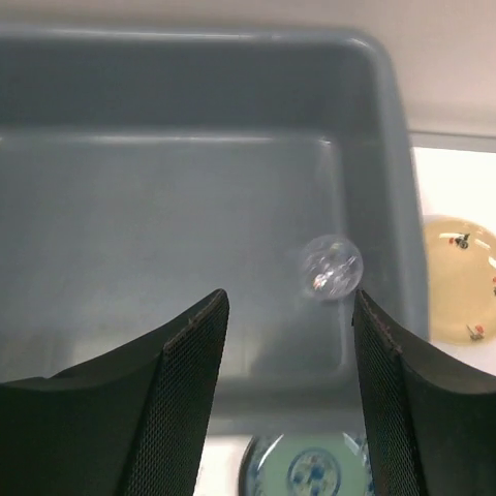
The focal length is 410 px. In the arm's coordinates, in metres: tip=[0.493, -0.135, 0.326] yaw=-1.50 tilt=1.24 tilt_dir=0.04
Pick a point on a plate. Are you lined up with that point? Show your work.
Plate: pixel (475, 289)
Where the gripper would land if it went straight down: (273, 365)
Offset right in the picture ≈ 0.236 m
Offset up in the picture ≈ 0.090 m
Picture right, in the arm's axes = (cos(yaw), sin(yaw)) = (cos(-1.50), sin(-1.50)) = (0.071, -0.997)
Picture up, in the arm's axes = (-sin(yaw), cos(yaw)) = (0.997, 0.071)
Move = offset right · picture right + offset up · picture up = 0.236 · (0.071, -0.997) + 0.090 · (0.997, 0.071) = (0.106, -0.229) m
New position = tip + move = (0.493, -0.135) + (0.106, -0.229) = (0.599, -0.364) m
Distance to move = √(0.106² + (-0.229)²) = 0.252 m
Lined up (within 0.02 m)? 0.252 ≥ 0.02, so no
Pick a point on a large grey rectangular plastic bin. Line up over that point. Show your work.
Large grey rectangular plastic bin: pixel (161, 167)
Where the gripper would land if it went straight down: (273, 365)
Offset right in the picture ≈ -0.145 m
Offset up in the picture ≈ 0.228 m
Picture right, in the arm's axes = (cos(yaw), sin(yaw)) = (cos(-1.50), sin(-1.50)) = (0.071, -0.997)
Picture up, in the arm's axes = (-sin(yaw), cos(yaw)) = (0.997, 0.071)
Move = offset right · picture right + offset up · picture up = -0.145 · (0.071, -0.997) + 0.228 · (0.997, 0.071) = (0.217, 0.161) m
New position = tip + move = (0.493, -0.135) + (0.217, 0.161) = (0.710, 0.026) m
Distance to move = √(0.217² + 0.161²) = 0.270 m
Lined up before the move (within 0.02 m)? 0.270 ≥ 0.02, so no
